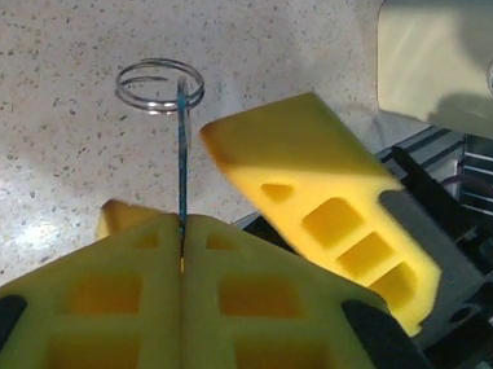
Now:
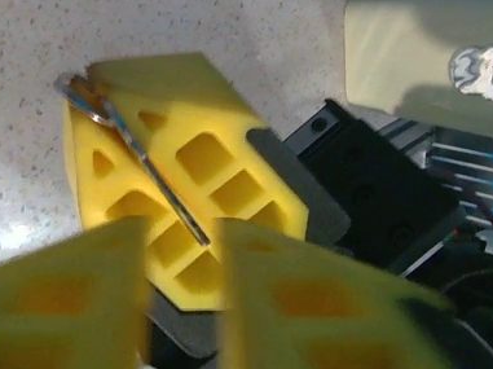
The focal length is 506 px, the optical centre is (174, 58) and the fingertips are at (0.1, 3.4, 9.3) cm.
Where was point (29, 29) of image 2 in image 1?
[64, 28]
